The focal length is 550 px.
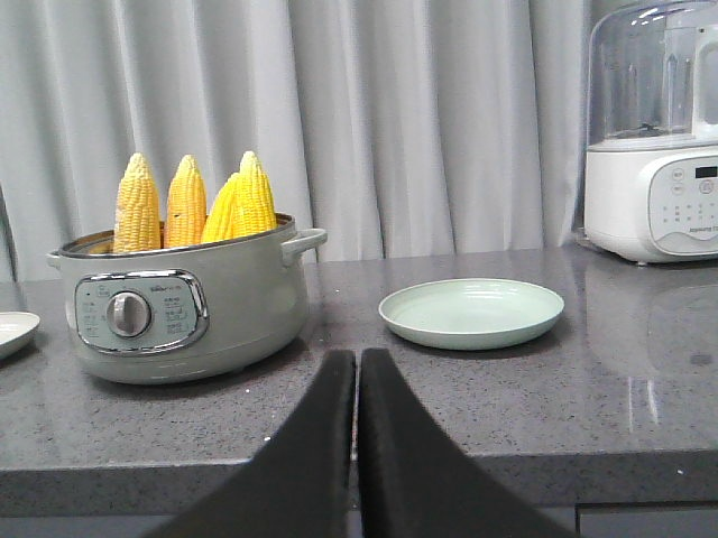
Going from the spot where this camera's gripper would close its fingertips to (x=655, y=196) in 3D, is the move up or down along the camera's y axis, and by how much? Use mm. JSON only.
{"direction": "up", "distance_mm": 103}

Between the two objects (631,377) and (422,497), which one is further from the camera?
(631,377)

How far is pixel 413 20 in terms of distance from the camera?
3.020 ft

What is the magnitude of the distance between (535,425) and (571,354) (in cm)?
13.8

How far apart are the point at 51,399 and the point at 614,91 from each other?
0.848 meters

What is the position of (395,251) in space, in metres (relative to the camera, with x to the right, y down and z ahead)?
(0.068, 0.000, 1.017)

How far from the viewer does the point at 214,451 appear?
0.413 metres

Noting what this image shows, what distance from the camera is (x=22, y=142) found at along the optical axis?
102.6 centimetres

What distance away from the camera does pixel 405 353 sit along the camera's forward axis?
1.834 ft

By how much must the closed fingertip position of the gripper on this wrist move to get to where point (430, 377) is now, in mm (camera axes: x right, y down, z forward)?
(65, 84, 382)

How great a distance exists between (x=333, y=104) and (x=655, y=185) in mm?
523

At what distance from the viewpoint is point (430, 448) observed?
0.259 feet

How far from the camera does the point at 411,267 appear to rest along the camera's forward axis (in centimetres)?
92.2

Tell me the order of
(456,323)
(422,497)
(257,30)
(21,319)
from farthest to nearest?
(257,30), (21,319), (456,323), (422,497)

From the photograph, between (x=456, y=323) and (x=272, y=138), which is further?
(x=272, y=138)

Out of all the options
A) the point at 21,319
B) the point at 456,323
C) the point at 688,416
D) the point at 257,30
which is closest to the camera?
the point at 688,416

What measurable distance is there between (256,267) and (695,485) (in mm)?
379

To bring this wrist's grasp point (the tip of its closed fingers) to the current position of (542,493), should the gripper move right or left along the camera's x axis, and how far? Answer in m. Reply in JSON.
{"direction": "right", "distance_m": 0.125}

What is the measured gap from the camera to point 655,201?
74.6 centimetres

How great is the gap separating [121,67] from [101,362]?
672 millimetres

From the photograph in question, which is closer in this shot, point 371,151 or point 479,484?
point 479,484

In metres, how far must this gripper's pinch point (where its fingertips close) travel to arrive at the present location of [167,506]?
0.356

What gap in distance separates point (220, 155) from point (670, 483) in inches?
32.71

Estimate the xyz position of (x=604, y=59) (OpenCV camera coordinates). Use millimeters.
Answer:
(374, -293, 855)

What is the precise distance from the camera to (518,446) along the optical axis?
15.14 inches

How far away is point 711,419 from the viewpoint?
396mm

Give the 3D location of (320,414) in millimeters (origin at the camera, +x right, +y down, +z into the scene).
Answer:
(-6, 26, 88)
